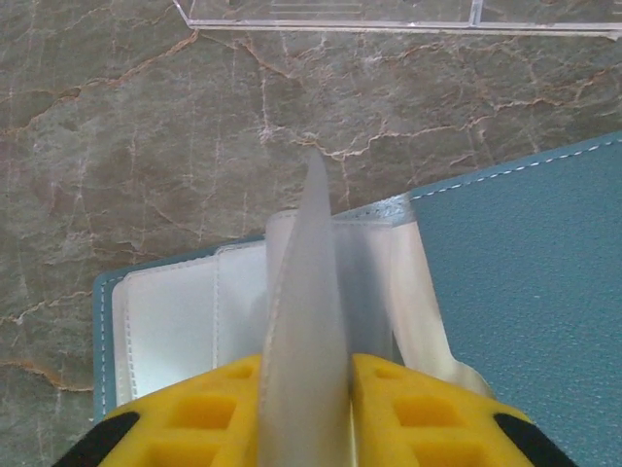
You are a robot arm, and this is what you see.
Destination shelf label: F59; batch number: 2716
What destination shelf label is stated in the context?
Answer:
The stated destination shelf label is F59.
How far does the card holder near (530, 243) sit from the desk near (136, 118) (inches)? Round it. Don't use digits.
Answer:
five inches
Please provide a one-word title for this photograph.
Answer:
Grasp
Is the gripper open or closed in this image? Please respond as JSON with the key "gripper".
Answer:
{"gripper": "closed"}
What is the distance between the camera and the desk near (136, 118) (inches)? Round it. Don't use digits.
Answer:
five inches
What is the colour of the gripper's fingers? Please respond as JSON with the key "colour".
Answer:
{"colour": "yellow"}
